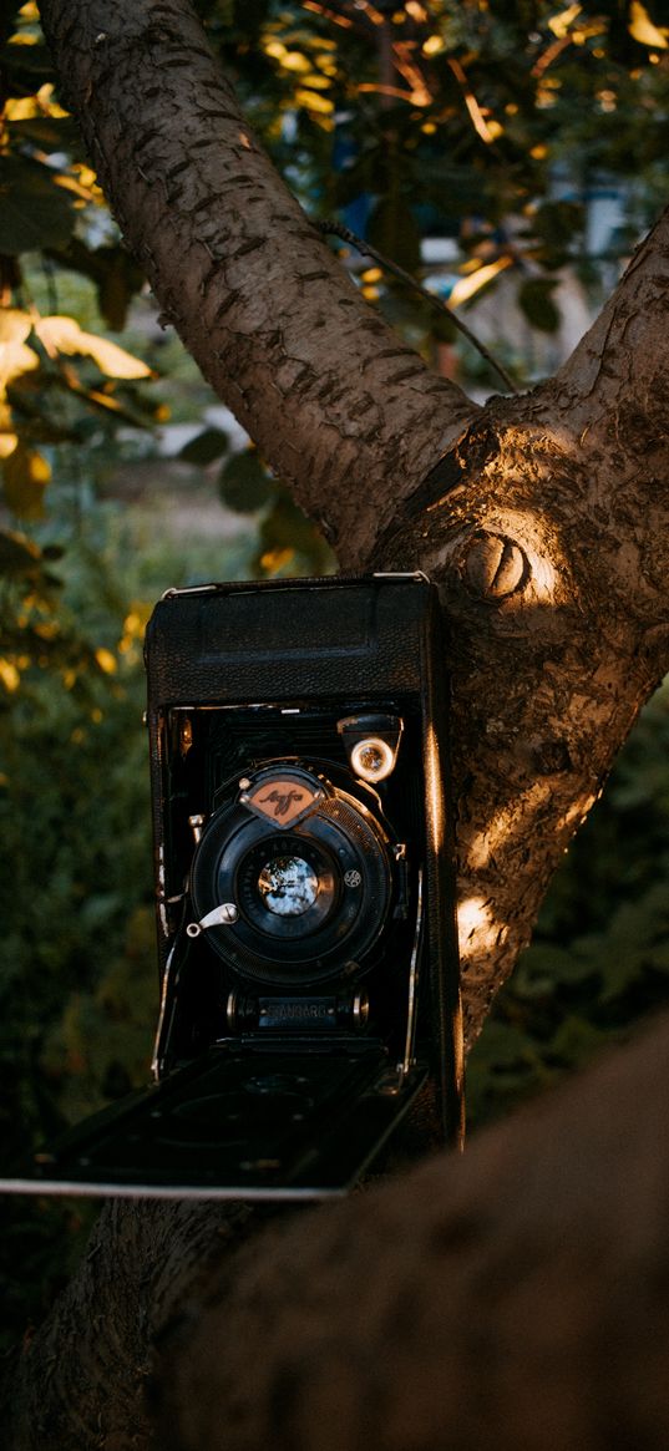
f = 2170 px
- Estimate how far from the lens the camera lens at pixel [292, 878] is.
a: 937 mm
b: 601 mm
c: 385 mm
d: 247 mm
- b
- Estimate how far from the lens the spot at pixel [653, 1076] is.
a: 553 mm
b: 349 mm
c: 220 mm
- b
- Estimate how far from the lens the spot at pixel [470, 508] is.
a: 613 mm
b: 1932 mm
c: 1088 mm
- a
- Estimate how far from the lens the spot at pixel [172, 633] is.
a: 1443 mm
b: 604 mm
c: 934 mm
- b
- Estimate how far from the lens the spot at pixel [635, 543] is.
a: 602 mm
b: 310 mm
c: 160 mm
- a
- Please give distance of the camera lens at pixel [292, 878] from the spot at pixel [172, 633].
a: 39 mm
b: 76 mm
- b
